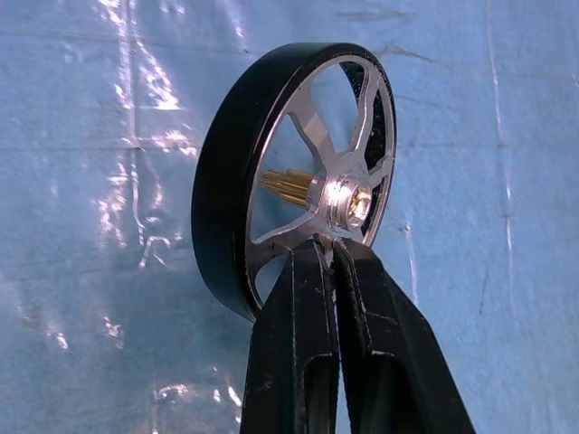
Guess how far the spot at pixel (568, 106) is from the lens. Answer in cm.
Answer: Its depth is about 20cm.
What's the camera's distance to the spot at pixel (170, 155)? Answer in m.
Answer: Looks like 0.12m.
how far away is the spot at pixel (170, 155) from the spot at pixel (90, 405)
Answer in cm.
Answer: It's about 8cm.
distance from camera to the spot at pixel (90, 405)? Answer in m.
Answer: Estimated at 0.11m.
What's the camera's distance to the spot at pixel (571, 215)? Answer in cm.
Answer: Its depth is about 19cm.
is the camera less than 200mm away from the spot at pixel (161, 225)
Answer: yes
